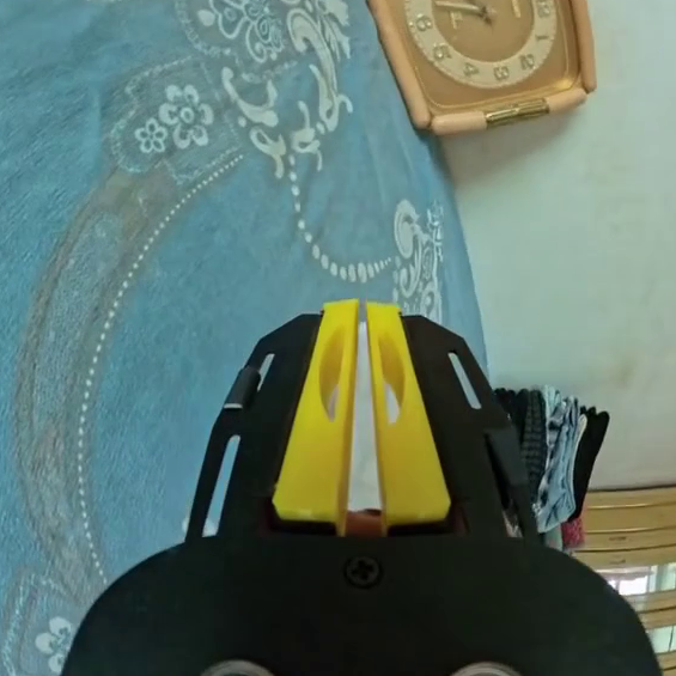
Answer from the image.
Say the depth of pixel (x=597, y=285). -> about 97.2 cm
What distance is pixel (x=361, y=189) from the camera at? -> about 44.1 cm
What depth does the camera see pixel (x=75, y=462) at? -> about 14.6 cm
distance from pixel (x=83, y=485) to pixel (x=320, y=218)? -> about 32.4 cm
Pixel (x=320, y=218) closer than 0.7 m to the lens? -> yes
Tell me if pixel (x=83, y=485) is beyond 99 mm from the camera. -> yes
